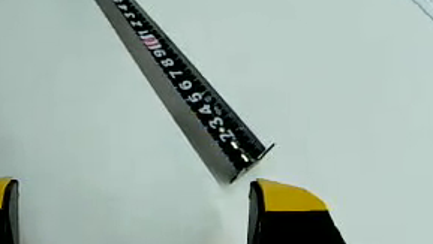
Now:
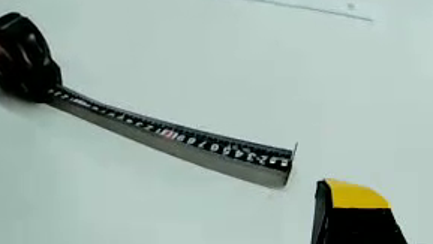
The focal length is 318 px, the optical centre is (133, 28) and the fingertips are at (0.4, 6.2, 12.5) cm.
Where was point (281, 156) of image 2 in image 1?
[249, 146]
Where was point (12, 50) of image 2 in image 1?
out of view
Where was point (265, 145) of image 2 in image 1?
[241, 121]
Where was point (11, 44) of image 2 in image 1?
out of view
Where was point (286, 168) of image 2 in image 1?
[244, 164]
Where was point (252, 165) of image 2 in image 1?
[208, 134]
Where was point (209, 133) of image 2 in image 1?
[191, 66]
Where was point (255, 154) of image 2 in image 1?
[222, 123]
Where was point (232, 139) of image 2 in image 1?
[211, 89]
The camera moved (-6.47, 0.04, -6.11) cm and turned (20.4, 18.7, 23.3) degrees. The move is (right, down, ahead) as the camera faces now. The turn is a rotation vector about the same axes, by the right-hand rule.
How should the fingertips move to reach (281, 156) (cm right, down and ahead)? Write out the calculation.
Match in image 1: (249, 146)
Lens distortion: too large to triangulate
Depth by eye ≈ 20.1 cm
Right of the camera ≈ 10.8 cm
Down from the camera ≈ 9.3 cm
From the fingertips = (right, down, depth) − fingertips = (10.8, 9.3, 20.1) − (0.4, 6.2, 12.5) = (10.4, 3.1, 7.6) cm
Between the fingers? no
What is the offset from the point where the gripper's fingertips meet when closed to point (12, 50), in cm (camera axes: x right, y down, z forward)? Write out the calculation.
Match in image 1: out of view, so can't triangulate
Depth by eye ≈ 30.1 cm
Right of the camera ≈ -12.1 cm
Down from the camera ≈ 2.1 cm
From the fingertips = (right, down, depth) − fingertips = (-12.1, 2.1, 30.1) − (0.4, 6.2, 12.5) = (-12.5, -4.1, 17.6) cm
Between the fingers? no
